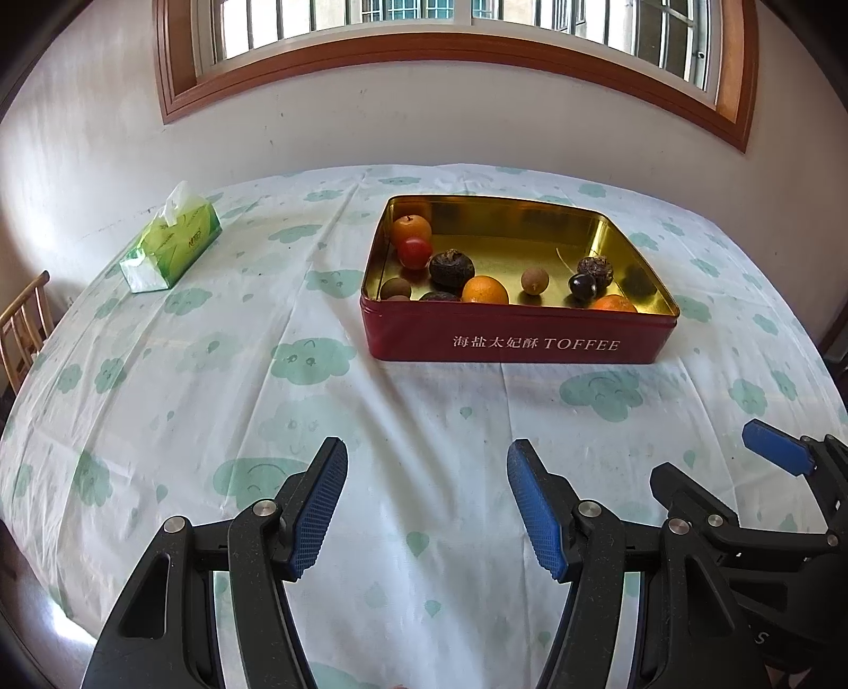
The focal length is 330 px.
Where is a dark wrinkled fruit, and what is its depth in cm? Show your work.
Position in the image: (451, 268)
Edges: (436, 282), (465, 255)
Apparent size = √((465 - 436)² + (282 - 255)²) = 40 px
Physical size ≈ 3.4 cm
Distance from the camera = focal length · physical size / apparent size = 330 · 3.4 / 40 = 28.1 cm
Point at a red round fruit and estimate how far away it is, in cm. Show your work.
Position in the image: (413, 252)
Edges: (397, 253), (432, 253)
Apparent size = 432 - 397 = 35 px
Physical size ≈ 3.1 cm
Distance from the camera = focal length · physical size / apparent size = 330 · 3.1 / 35 = 29.2 cm
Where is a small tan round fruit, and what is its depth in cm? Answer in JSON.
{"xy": [534, 278], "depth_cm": 26.1}
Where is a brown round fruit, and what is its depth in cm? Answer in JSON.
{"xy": [407, 226], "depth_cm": 29.4}
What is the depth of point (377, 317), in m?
0.20
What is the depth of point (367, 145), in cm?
59.1
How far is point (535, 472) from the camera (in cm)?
9.2
